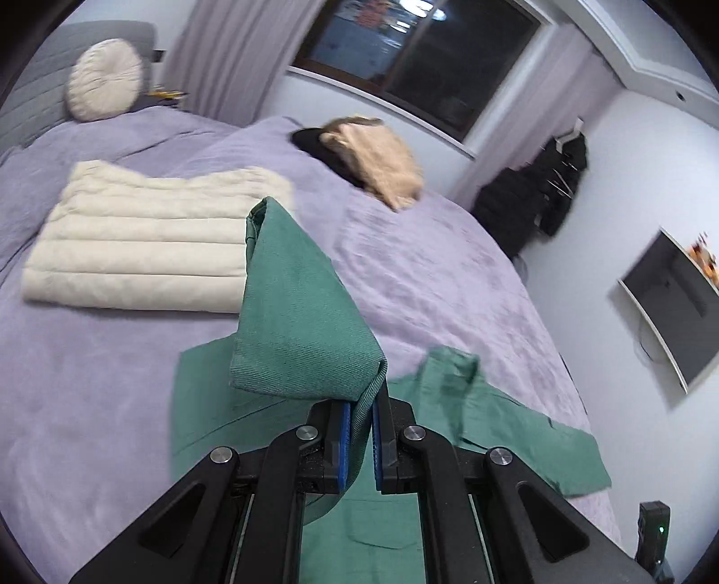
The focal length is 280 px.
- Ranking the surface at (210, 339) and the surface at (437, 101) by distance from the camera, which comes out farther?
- I think the surface at (437, 101).
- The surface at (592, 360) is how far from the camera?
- About 1.17 m from the camera.
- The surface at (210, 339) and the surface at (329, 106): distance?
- approx 1.73 m
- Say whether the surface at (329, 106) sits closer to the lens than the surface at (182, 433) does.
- No
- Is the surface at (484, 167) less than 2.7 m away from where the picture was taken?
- Yes
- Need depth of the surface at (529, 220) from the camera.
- Approximately 1.50 m.
